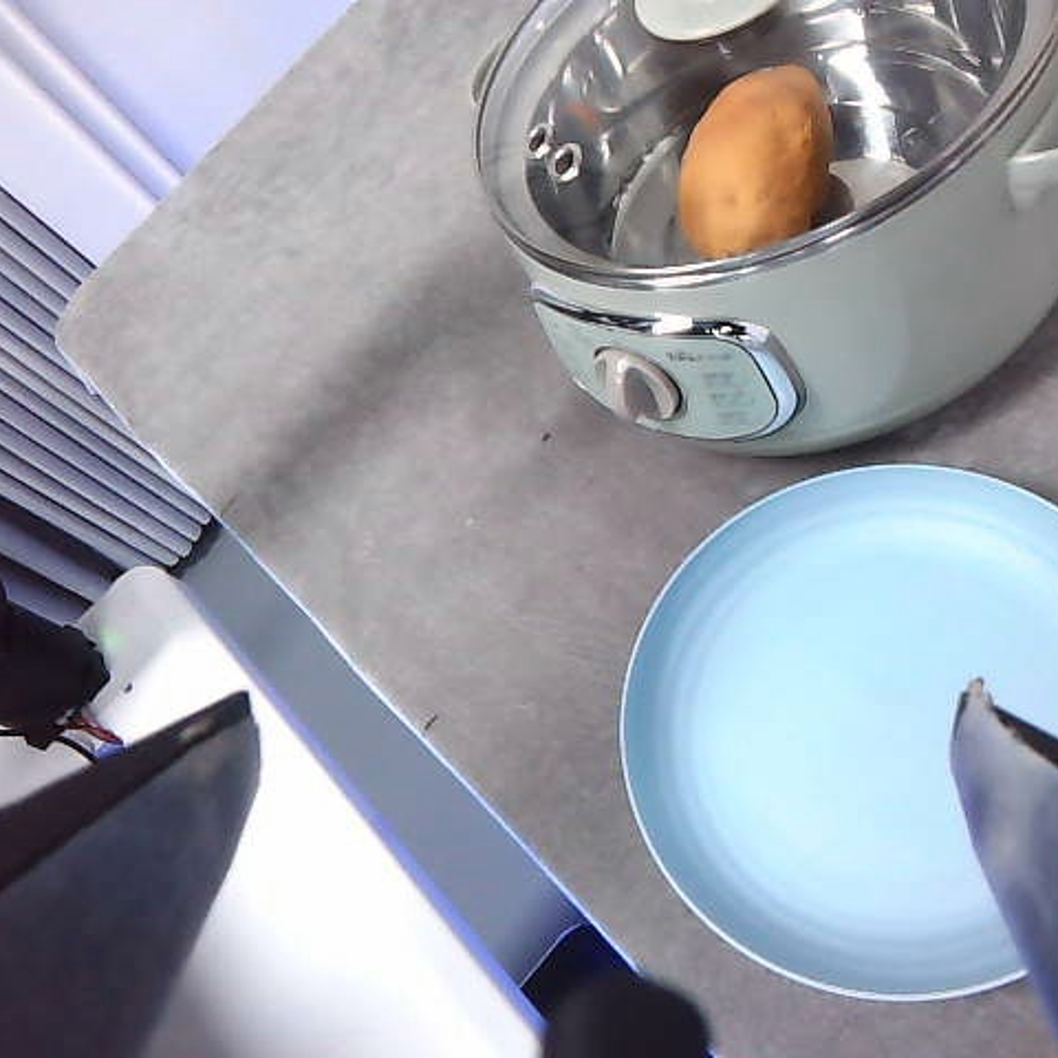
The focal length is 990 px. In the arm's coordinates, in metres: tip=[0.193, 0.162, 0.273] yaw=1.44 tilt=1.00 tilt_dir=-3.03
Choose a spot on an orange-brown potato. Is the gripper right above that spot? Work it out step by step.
Orange-brown potato: pixel (752, 159)
Where the gripper would land: (864, 998)
Offset right in the image ~ 0.008 m (measured in the arm's xy plane; from this camera angle, the point appears left of the landing spot)
Offset up in the image ~ 0.302 m
Image right, in the arm's axes = (cos(yaw), sin(yaw)) = (cos(1.44), sin(1.44)) = (0.130, 0.991)
Image up, in the arm's axes = (-sin(yaw), cos(yaw)) = (-0.991, 0.130)
Move = offset right * image right + offset up * image up = 0.008 * (0.130, 0.991) + 0.302 * (-0.991, 0.130) = (-0.298, 0.047) m
Target = tip + move = (0.193, 0.162) + (-0.298, 0.047) = (-0.105, 0.209) m
Length of the move = sqrt((-0.298)**2 + 0.047**2) = 0.302 m
Lined up (within 0.02 m)? 0.302 >= 0.02, so no
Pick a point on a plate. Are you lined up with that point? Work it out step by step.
Plate: pixel (900, 728)
Where the gripper would land: (864, 998)
Offset right in the image ~ 0.025 m
Offset up in the image ~ 0.092 m
Image right, in the arm's axes = (cos(yaw), sin(yaw)) = (cos(1.44), sin(1.44)) = (0.130, 0.991)
Image up, in the arm's axes = (-sin(yaw), cos(yaw)) = (-0.991, 0.130)
Move = offset right * image right + offset up * image up = 0.025 * (0.130, 0.991) + 0.092 * (-0.991, 0.130) = (-0.088, 0.037) m
Target = tip + move = (0.193, 0.162) + (-0.088, 0.037) = (0.105, 0.199) m
Length of the move = sqrt((-0.088)**2 + 0.037**2) = 0.095 m
Lined up (within 0.02 m)? 0.095 >= 0.02, so no
